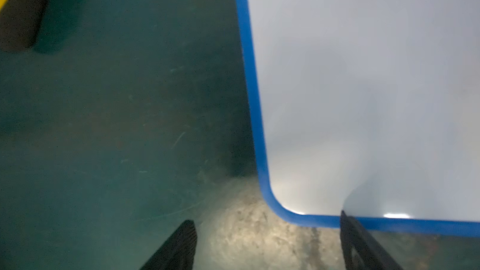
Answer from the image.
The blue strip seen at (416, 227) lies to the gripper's right.
